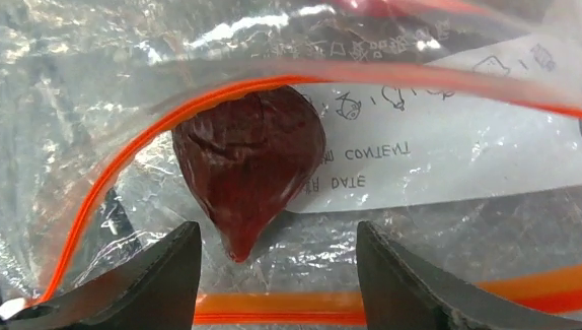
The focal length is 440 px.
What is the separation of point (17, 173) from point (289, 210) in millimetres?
112

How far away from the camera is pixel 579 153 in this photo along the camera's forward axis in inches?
6.65

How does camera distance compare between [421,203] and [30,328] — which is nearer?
[30,328]

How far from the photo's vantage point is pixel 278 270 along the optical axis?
0.17m

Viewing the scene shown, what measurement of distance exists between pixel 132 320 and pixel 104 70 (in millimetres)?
130

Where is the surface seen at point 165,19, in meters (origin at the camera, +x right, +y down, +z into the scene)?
(-0.051, -0.059, 0.179)

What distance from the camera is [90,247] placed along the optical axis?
174 millimetres

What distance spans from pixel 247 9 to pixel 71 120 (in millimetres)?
85

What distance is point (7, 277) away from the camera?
17.1cm

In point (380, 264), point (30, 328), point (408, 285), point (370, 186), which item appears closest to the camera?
point (30, 328)

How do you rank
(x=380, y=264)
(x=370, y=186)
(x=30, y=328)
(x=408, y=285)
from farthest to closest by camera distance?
(x=370, y=186) > (x=380, y=264) > (x=408, y=285) > (x=30, y=328)

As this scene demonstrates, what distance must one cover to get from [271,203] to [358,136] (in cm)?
4.6

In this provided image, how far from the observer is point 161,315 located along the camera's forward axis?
0.10 m

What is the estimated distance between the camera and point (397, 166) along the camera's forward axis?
16.9 centimetres

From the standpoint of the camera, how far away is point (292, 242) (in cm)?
17.1

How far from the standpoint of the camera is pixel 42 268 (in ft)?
0.56

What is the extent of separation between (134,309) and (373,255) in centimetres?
6.5

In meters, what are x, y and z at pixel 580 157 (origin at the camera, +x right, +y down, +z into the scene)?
(0.111, -0.003, 0.169)

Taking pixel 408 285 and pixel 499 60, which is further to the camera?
pixel 499 60

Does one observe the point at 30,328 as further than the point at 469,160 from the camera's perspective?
No

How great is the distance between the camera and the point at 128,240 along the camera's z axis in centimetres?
17.4

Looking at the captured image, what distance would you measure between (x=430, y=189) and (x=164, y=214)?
10.5 cm

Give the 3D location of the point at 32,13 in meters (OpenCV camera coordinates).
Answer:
(-0.107, -0.063, 0.181)
